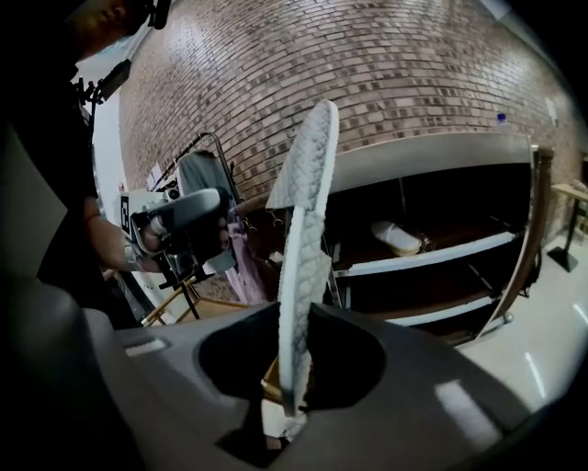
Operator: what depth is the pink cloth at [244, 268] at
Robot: About 62.4 cm from the camera.
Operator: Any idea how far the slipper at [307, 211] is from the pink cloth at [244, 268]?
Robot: Best guess: 61.0 cm.
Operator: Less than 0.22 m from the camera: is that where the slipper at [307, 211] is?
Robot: Yes
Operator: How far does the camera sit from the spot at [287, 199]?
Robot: I'd say 10.2 cm.
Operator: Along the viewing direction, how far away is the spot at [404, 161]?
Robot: It's 22.1 cm away.
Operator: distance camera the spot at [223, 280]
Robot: It's roughly 135.5 cm from the lens.
